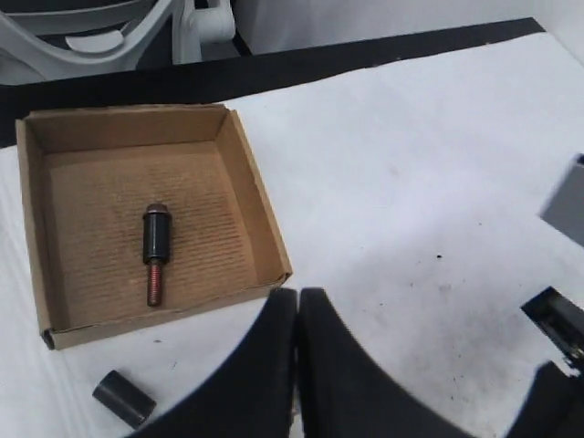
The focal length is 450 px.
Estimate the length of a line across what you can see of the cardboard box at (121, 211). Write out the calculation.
Physical span: about 15.8 cm
Edge pixels: (26, 235), (259, 177)
Apparent span = sqrt((259 - 26)^2 + (235 - 177)^2) = 240 px
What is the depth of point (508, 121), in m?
0.57
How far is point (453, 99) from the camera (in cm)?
55.7
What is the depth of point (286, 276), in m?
0.32
